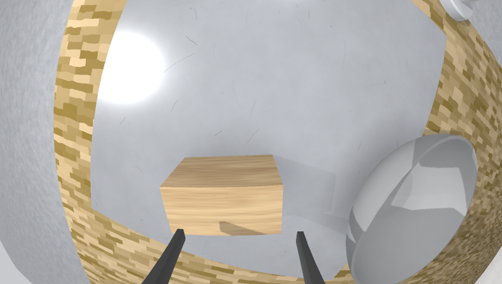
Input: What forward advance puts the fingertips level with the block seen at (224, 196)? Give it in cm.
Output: approximately 2.3 centimeters
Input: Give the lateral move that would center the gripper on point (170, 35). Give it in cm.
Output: left by 6.9 centimeters
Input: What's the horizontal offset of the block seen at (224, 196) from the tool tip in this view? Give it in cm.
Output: left by 1.1 centimeters
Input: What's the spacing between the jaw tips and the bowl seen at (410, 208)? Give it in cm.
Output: approximately 24.6 centimeters
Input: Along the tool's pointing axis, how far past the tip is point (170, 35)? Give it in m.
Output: approximately 0.085 meters
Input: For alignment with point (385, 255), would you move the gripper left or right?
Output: right
